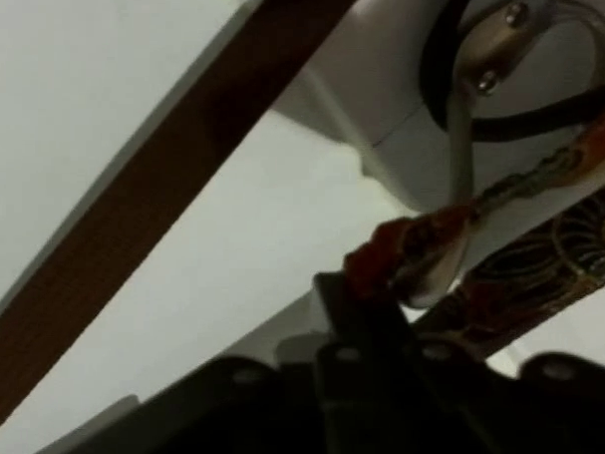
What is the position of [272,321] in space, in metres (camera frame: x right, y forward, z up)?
(-0.010, 0.238, -0.031)

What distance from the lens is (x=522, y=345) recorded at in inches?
10.62

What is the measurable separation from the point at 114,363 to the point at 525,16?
0.157 m

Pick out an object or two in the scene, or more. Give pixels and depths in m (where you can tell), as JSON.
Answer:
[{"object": "strap", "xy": [403, 248], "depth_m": 0.159}, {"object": "metal hanger", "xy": [498, 50]}]

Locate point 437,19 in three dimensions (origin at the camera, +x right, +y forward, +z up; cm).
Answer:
(3.6, 20.6, 5.7)

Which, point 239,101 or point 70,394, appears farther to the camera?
point 70,394

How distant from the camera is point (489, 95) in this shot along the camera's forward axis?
221 mm

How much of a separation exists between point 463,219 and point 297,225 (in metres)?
0.077

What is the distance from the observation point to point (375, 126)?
21.7 centimetres

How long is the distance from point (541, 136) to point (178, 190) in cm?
11.5

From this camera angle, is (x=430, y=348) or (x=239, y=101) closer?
(x=430, y=348)

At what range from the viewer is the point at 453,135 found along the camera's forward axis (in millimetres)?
202

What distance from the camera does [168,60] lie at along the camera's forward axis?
0.637 ft

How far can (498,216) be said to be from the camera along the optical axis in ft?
0.516

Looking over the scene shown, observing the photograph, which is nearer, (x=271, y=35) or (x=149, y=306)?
(x=271, y=35)

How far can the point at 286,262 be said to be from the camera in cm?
23.1

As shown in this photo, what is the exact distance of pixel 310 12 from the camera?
6.91 inches

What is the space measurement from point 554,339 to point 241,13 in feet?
0.543
